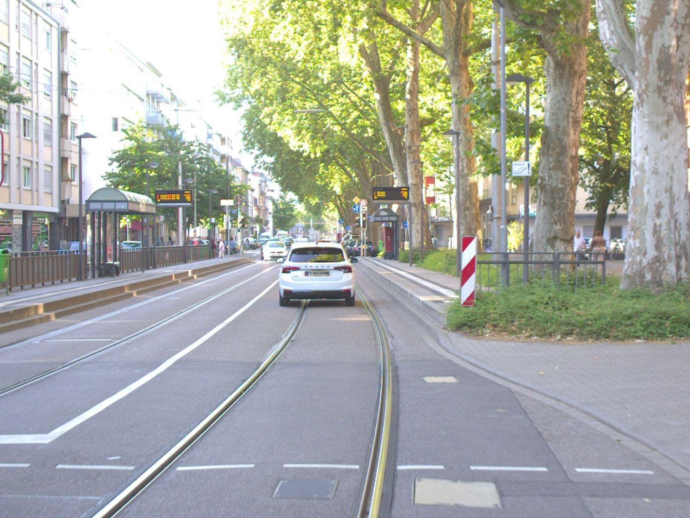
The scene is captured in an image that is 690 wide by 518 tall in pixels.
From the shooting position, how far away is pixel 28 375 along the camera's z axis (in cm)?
1666

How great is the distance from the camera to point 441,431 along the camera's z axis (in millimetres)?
11716

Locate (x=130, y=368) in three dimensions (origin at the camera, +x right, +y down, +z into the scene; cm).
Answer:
(-251, 128, 1736)

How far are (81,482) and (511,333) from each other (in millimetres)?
11992

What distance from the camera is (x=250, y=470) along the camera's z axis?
9.80 metres

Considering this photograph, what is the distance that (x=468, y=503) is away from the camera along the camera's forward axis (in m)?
8.84

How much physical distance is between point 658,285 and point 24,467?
1370 centimetres

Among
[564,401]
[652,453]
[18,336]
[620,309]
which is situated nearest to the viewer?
[652,453]

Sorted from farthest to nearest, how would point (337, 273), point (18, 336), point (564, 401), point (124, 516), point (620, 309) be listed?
1. point (337, 273)
2. point (18, 336)
3. point (620, 309)
4. point (564, 401)
5. point (124, 516)

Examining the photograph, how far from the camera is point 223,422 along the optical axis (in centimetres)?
1245

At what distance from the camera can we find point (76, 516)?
27.0 feet

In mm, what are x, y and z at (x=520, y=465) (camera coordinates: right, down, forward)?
(1195, 1398, 10163)

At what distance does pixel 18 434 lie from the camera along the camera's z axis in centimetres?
1157

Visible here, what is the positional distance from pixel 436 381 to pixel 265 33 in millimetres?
56459

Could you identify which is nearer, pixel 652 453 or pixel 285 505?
pixel 285 505

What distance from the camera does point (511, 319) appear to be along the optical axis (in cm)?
2079

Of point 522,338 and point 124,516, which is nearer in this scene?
point 124,516

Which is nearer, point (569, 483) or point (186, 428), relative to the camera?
point (569, 483)

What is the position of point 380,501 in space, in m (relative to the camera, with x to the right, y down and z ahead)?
(0.21, 1.44, 8.91)

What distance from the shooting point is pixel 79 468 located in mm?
9806

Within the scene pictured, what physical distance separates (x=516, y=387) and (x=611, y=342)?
14.9ft

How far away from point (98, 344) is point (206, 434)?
32.3ft

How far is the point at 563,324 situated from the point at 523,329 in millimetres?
561
